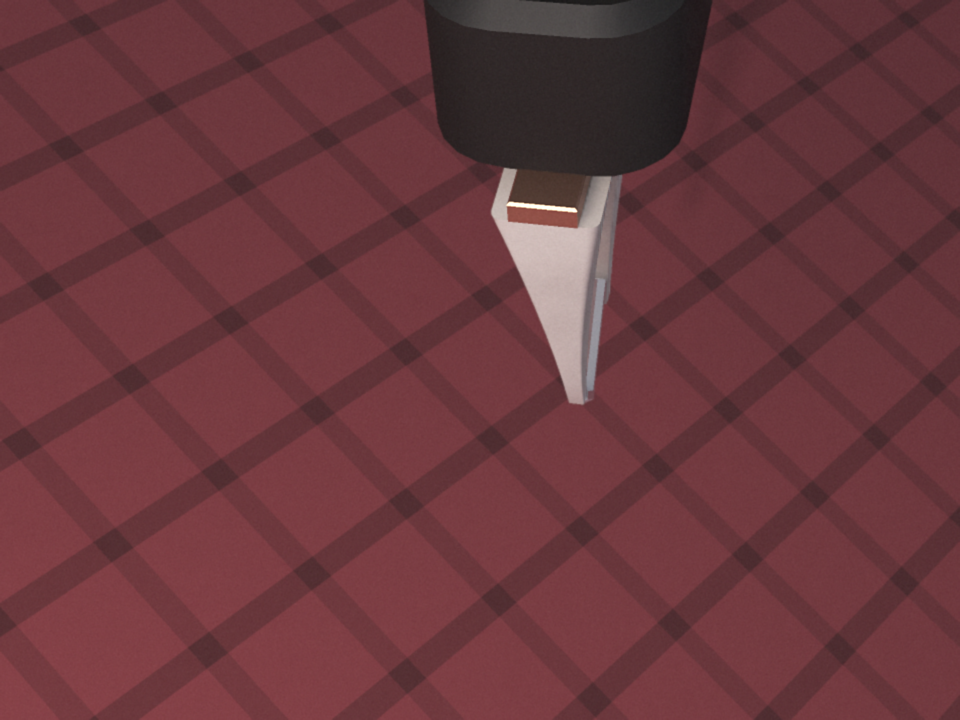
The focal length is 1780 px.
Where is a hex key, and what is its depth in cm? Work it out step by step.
Pixel: (594, 335)
Endpoints: (587, 401), (600, 278)
Span in the image = √((600 - 587)² + (401 - 278)²) = 124 px
True span ≈ 3.5 cm
Distance from the camera = focal length × true span / span in the image = 1780 × 3.5 / 124 = 50.2 cm
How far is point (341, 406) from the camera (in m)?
0.60
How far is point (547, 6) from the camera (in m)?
0.36
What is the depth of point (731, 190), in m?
0.73
